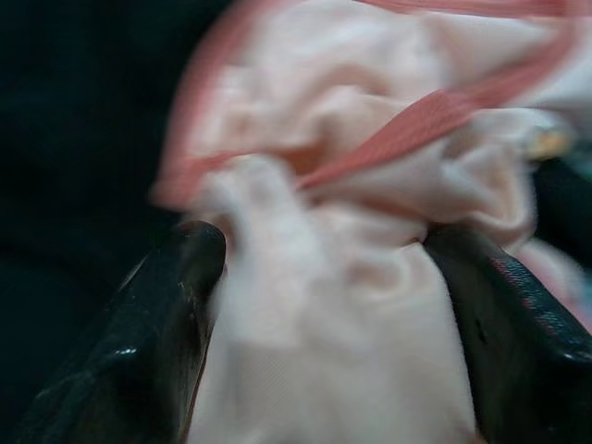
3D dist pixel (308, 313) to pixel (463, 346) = 3.1 centimeters
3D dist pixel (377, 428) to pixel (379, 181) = 5.2 centimeters
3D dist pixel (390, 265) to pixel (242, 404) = 4.2 centimeters
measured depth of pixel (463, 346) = 7.3 centimeters
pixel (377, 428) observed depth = 6.5 centimeters
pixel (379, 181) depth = 9.0 centimeters
